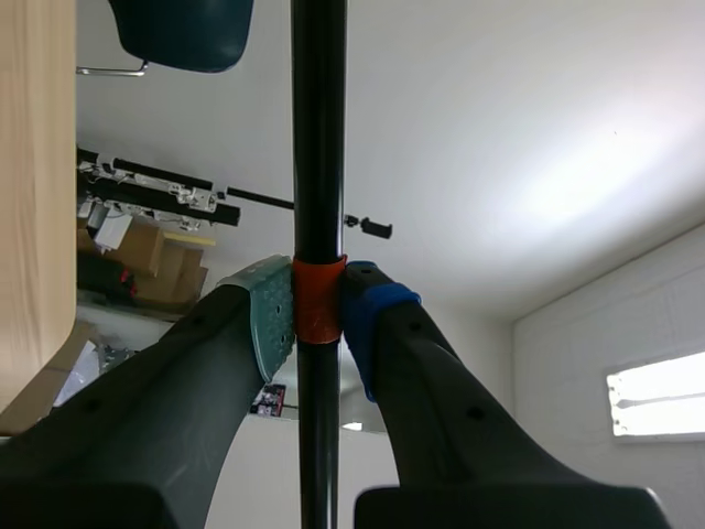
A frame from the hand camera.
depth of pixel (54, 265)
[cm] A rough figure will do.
Approximately 46 cm.

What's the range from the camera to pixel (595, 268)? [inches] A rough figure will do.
Approximately 80 in.

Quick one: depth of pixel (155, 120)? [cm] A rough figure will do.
Approximately 153 cm.

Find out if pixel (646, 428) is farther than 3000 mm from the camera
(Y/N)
N.

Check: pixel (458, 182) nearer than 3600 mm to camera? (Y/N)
Y.

